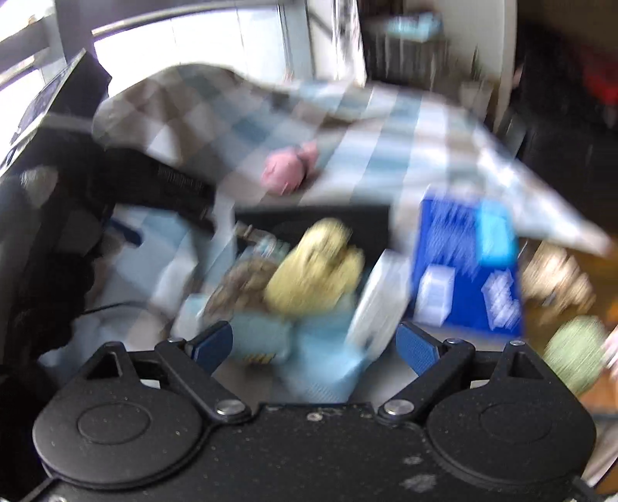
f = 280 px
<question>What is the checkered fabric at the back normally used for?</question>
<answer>Covering a table or bed</answer>
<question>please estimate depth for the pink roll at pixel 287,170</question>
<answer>0.374 m</answer>
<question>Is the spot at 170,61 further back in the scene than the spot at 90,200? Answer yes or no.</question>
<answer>Yes</answer>
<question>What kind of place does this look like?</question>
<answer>It looks like a cluttered indoor room with a checkered cloth spread out behind a pile of items.</answer>
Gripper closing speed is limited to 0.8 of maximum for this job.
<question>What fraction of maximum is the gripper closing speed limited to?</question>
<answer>0.8 of maximum</answer>
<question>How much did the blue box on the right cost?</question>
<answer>I can't tell the price of the blue box from this photo.</answer>
